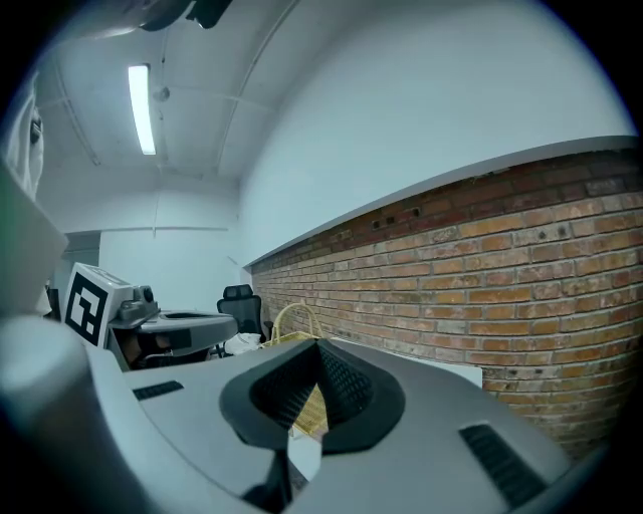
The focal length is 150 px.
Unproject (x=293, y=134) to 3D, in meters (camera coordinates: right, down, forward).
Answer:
(-0.205, -1.076, 0.990)

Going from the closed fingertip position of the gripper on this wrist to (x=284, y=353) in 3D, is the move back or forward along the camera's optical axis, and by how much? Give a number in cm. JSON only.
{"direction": "back", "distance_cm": 2.1}

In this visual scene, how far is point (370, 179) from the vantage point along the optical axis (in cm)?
55.2

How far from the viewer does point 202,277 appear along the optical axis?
2.06 metres

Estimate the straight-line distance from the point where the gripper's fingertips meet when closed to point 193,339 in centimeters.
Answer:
11.7

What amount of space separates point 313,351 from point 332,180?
2.627 ft

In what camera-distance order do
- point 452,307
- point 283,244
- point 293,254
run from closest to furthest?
point 452,307
point 283,244
point 293,254

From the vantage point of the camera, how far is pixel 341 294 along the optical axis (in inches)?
35.57

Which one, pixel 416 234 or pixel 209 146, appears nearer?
pixel 416 234

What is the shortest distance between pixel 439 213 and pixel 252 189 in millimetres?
2100

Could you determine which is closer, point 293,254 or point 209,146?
point 293,254

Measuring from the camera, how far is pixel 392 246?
64.6 cm

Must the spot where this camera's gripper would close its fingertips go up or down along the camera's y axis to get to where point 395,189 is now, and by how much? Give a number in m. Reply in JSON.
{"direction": "up", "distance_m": 0.332}

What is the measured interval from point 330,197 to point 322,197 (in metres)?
0.07

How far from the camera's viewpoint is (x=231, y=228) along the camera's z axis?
2429 mm

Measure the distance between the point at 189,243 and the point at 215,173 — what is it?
138.7cm

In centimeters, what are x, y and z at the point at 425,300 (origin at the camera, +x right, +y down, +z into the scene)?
(43.2, 13.8, 53.6)

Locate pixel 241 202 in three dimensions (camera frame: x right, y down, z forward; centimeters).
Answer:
(-135.8, -113.2, 237.4)

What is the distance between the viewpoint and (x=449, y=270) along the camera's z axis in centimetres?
46.5

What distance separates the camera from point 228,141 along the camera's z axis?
1589 millimetres

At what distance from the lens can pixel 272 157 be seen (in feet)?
4.29

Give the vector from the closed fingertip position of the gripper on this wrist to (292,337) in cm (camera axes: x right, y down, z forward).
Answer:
(-8.5, 19.7, 39.5)

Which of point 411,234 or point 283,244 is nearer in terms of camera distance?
point 411,234

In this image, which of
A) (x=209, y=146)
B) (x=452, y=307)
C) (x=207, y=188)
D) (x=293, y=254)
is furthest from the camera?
(x=207, y=188)

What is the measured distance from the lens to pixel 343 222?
86.4 cm

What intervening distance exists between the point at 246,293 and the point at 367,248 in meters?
1.55

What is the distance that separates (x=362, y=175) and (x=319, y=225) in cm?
33.7
